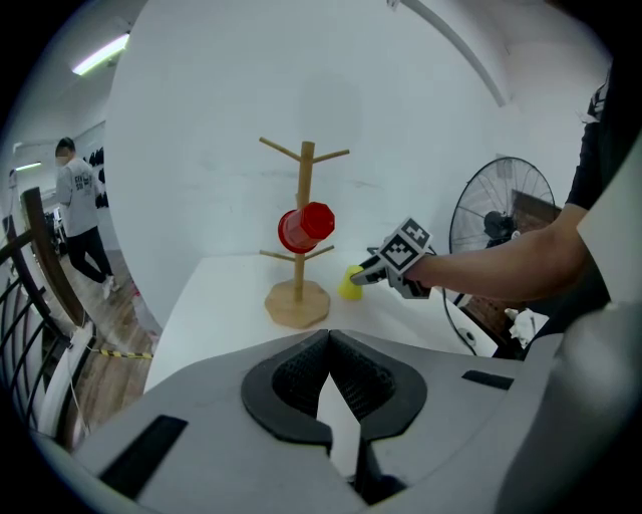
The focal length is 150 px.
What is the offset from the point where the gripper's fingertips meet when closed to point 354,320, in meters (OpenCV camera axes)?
(0.063, 0.100, 0.233)

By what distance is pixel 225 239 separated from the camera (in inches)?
19.02

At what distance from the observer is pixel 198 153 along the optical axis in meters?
0.33

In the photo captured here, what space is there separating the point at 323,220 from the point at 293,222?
1.63 inches

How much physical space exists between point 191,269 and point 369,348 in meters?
0.69

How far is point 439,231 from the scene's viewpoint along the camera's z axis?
0.84 meters

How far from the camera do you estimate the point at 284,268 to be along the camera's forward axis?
49.5 centimetres

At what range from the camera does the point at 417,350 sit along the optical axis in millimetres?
66

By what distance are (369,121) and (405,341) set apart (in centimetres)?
70.3

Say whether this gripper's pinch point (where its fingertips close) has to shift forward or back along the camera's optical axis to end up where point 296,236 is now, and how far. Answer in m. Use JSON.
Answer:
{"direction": "forward", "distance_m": 0.093}

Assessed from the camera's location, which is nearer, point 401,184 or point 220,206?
point 220,206

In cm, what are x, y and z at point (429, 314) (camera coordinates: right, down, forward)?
(30.6, 17.0, 37.6)

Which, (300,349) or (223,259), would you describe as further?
(223,259)

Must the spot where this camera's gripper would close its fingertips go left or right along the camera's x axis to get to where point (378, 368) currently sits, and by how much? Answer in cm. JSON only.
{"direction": "right", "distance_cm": 1.7}

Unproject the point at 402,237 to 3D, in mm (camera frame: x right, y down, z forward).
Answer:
(134, -33, 244)

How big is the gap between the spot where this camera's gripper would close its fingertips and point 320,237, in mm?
113

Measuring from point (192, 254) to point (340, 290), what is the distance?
1.815ft

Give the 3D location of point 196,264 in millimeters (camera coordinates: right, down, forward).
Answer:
(-497, 30, 482)

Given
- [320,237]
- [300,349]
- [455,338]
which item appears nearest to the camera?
[300,349]

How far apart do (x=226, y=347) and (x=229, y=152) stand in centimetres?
52.2

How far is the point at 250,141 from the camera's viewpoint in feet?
1.21

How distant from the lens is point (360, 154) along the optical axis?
488 millimetres

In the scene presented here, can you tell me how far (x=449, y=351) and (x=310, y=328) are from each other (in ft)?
1.12

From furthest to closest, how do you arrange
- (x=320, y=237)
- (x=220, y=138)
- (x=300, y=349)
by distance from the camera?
1. (x=220, y=138)
2. (x=320, y=237)
3. (x=300, y=349)

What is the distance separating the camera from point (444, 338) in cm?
30.2

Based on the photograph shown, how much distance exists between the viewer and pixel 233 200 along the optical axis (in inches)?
17.20

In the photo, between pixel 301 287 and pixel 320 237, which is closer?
pixel 320 237
